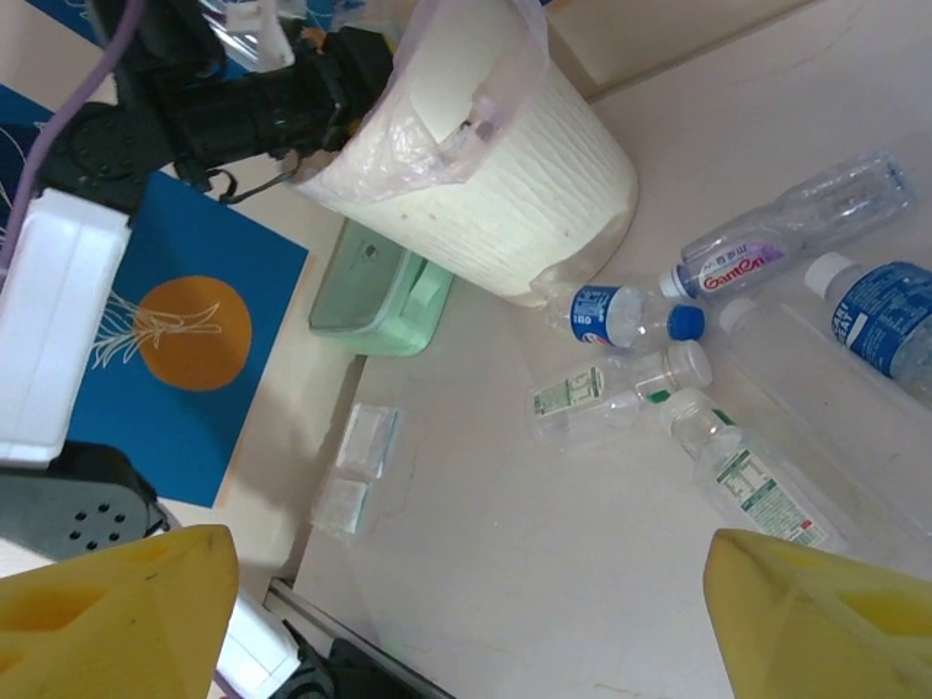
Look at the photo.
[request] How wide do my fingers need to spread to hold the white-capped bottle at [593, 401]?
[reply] 6.4 cm
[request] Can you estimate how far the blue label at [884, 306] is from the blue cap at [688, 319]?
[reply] 14.9 cm
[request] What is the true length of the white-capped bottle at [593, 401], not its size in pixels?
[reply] 16.2 cm
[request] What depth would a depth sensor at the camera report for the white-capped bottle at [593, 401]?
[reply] 48.1 cm
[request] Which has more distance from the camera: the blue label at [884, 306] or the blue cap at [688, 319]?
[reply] the blue cap
